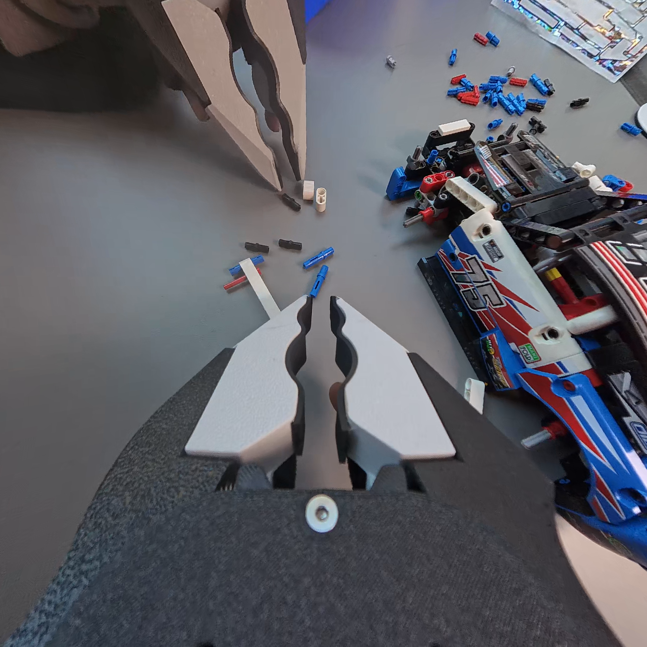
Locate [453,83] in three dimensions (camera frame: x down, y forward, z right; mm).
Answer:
(-228, 257, 124)

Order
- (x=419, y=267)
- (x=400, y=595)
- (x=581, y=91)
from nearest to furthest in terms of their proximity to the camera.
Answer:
(x=400, y=595)
(x=419, y=267)
(x=581, y=91)

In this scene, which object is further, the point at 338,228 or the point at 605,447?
the point at 338,228

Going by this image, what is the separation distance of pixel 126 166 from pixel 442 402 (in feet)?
0.88

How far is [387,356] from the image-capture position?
0.09m

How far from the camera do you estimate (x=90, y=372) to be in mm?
159

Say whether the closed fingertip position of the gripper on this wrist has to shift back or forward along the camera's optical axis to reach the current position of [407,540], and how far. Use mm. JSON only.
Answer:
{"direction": "back", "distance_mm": 106}

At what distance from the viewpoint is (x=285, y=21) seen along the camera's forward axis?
15.4 centimetres

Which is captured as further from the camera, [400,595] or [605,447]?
[605,447]

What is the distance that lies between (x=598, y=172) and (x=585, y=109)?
79mm

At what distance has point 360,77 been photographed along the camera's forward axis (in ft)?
0.84

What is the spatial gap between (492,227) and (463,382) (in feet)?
0.30

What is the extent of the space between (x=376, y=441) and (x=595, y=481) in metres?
0.13

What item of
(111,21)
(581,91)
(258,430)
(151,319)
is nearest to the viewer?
(258,430)

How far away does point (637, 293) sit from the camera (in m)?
0.11

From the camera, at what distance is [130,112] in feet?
0.73

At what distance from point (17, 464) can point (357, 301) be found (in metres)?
0.21

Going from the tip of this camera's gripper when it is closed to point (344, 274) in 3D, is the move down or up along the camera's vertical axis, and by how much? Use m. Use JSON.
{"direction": "up", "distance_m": 0.020}

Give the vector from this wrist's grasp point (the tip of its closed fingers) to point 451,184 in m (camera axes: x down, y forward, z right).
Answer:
(-0.078, 0.028, 0.085)

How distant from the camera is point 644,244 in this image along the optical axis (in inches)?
4.87

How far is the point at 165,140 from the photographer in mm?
217

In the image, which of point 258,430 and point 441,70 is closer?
point 258,430

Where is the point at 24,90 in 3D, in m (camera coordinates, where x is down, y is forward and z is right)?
(-0.179, 0.208, -0.229)

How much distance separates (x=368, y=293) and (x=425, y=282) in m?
0.04

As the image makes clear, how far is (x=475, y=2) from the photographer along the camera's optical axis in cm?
30.6

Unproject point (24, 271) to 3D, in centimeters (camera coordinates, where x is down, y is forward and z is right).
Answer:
(-3.4, 17.6, -19.4)

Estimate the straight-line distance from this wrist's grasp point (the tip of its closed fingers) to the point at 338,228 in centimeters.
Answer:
7.4
